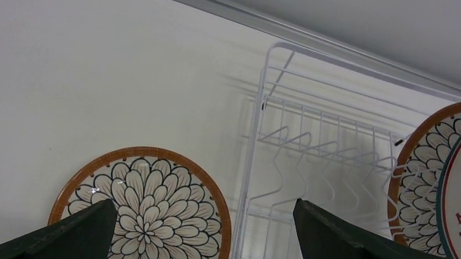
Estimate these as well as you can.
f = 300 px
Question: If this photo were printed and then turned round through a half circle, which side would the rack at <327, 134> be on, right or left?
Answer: left

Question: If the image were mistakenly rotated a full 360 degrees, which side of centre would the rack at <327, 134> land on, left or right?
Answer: right

